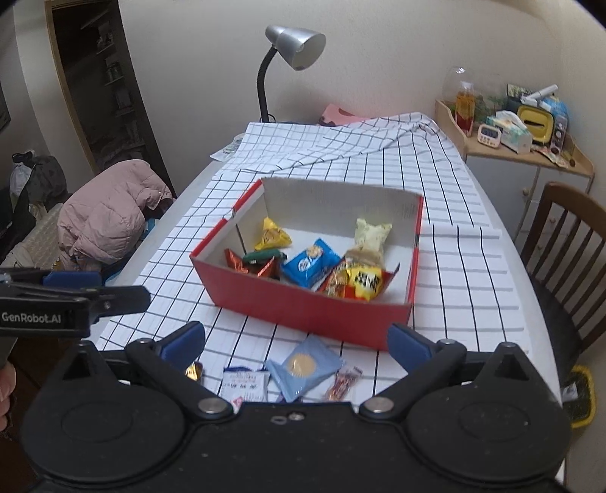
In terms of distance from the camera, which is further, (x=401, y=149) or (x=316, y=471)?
(x=401, y=149)

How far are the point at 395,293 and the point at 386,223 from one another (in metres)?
0.122

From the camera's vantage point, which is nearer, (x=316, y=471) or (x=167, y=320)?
(x=316, y=471)

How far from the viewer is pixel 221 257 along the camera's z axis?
412mm

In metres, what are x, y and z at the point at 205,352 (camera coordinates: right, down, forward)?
(-0.132, 0.133, 0.371)

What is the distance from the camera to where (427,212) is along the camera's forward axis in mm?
533

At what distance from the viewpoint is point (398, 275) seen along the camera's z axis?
42.7 cm

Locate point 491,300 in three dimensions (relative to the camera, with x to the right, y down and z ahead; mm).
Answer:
(299, 64, 359)

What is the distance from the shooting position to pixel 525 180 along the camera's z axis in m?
0.671

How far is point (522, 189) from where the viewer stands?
69.6cm

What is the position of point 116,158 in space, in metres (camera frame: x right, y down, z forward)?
(-2.289, -1.266, 2.860)

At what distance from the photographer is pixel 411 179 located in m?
0.630

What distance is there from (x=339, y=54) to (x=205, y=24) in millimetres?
545

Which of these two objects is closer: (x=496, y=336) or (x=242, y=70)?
(x=496, y=336)

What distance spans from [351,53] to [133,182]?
3.309 ft

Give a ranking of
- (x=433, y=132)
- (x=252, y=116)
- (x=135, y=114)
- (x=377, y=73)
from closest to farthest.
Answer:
(x=433, y=132) → (x=377, y=73) → (x=252, y=116) → (x=135, y=114)

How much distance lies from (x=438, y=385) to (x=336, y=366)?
0.934ft

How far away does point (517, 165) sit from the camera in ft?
2.134

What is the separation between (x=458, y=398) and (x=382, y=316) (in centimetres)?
23.1

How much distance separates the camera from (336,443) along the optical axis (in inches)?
1.82

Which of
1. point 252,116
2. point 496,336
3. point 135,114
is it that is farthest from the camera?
point 135,114

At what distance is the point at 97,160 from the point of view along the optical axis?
264.6 cm

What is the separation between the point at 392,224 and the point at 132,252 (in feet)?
3.362
